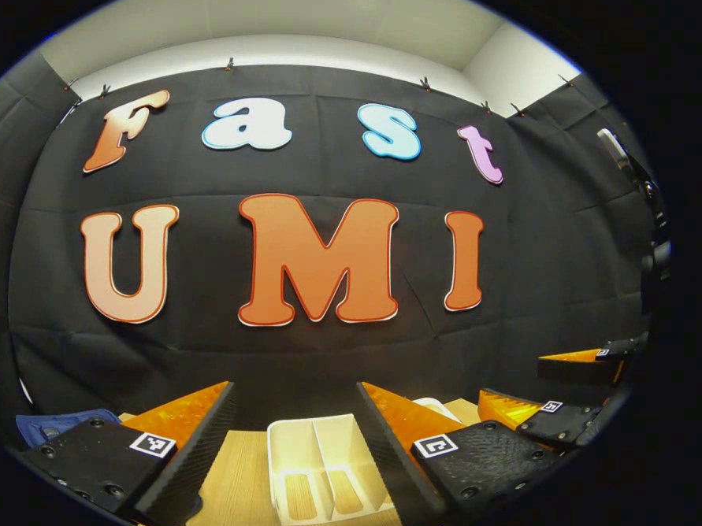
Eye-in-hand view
Query: Any idea how far the spot at column 157, row 224 is from the spot at column 229, row 145? I need it in cm. Number only.
Result: 27.6
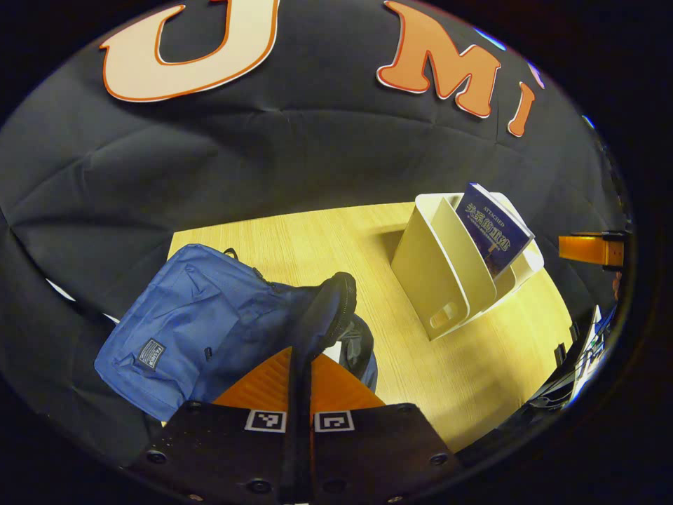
Query: Any idea how far the spot at column 150, row 206 is from the spot at column 370, row 208? I need it in cm. Number only.
Result: 57.5
